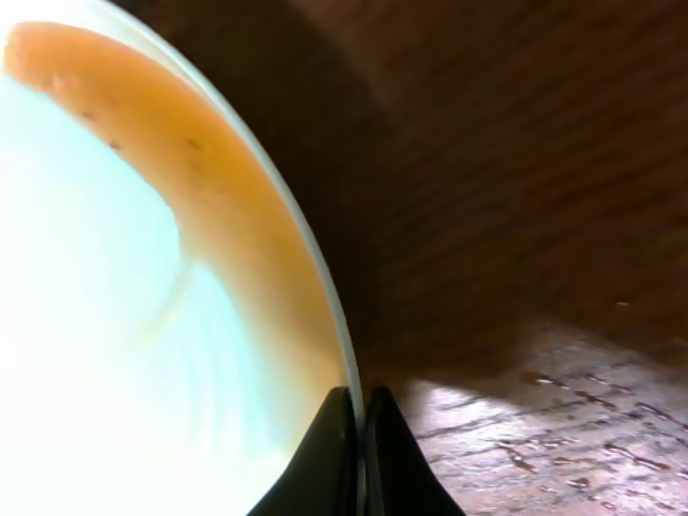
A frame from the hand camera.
(1) How far is the point at [617, 274] from me, looking through this camera?
A. 0.044 meters B. 0.082 meters
Solution: B.
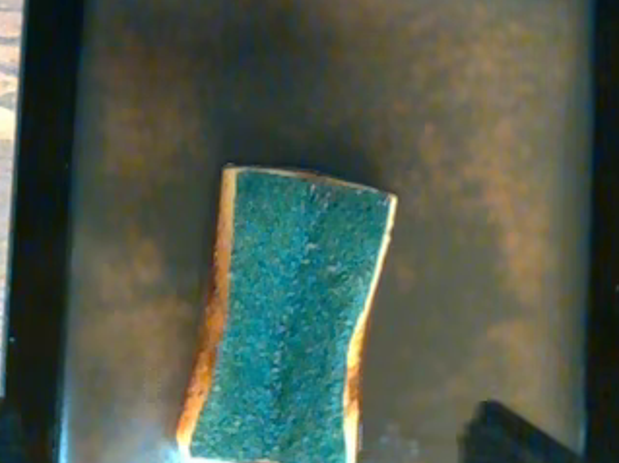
(2) How far is the point at [396, 318] from me, looking through this camera?
A. 0.217 meters B. 0.129 meters C. 0.365 meters D. 0.077 meters
Solution: A.
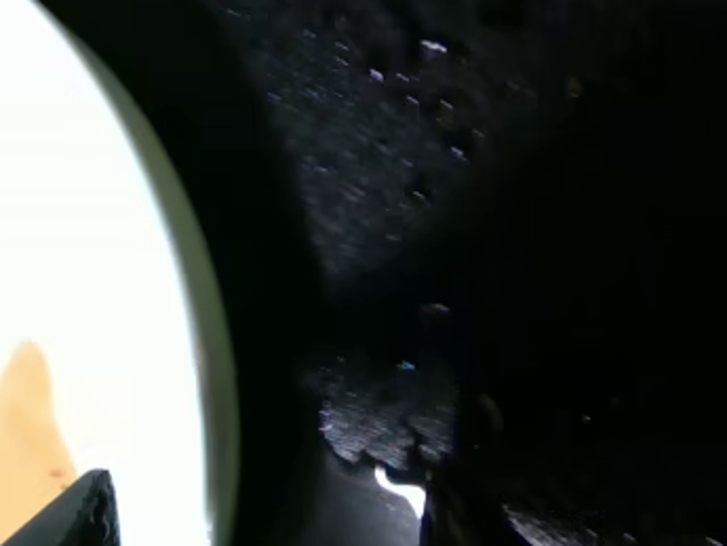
(3) How far is the point at [508, 471] from me, looking through this camera?
A. 0.104 meters B. 0.051 meters
Solution: A.
